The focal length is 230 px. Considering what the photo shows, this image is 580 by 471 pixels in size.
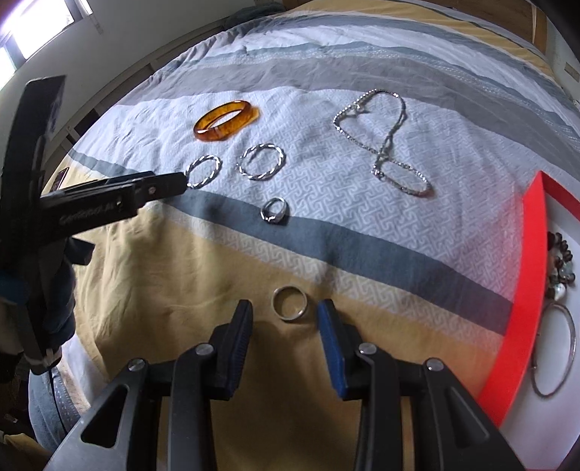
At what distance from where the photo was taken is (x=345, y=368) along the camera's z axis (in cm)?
6.9

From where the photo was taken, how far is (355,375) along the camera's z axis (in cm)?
6.7

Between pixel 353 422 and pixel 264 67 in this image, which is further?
pixel 264 67

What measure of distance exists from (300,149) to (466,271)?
0.502 ft

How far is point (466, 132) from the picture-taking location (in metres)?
0.160

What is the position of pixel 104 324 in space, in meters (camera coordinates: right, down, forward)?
(-0.159, 0.074, 0.140)

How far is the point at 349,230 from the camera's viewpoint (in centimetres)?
13.5

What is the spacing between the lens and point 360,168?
0.160 meters

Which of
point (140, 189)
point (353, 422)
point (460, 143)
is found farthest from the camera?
point (460, 143)

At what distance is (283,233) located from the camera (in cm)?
14.8

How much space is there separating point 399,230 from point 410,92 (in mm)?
194

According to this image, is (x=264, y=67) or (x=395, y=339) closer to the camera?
(x=395, y=339)

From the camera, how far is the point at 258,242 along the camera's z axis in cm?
14.9

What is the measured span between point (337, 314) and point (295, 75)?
1.078 ft

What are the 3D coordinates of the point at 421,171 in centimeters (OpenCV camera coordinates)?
(9.8, -4.9, 14.9)

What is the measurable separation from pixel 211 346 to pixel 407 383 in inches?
2.90

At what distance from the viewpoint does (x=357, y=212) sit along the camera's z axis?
140 millimetres
